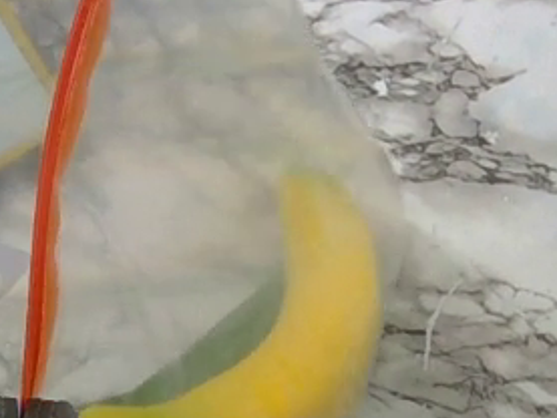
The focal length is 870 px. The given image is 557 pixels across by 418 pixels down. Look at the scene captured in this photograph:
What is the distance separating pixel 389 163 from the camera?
40.8 cm

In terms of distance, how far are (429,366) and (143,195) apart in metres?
0.164

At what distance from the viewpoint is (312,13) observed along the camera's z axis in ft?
1.492

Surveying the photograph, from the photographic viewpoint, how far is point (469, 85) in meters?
0.413

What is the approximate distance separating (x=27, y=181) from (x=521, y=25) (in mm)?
248

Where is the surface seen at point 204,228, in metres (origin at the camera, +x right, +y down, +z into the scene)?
(-0.036, 0.009, 0.426)

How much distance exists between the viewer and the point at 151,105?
458mm

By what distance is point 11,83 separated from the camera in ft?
1.437

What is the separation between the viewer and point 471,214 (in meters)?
0.387

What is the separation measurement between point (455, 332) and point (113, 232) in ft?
0.564

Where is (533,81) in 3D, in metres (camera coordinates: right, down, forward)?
(0.102, -0.051, 0.404)

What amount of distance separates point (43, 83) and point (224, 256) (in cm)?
13.0

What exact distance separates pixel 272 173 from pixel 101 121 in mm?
104

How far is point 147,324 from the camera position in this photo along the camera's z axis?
1.355ft

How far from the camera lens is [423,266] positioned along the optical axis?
0.384 m

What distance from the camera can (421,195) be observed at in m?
0.397

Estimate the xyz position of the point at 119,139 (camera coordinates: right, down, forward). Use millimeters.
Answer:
(-83, -37, 459)
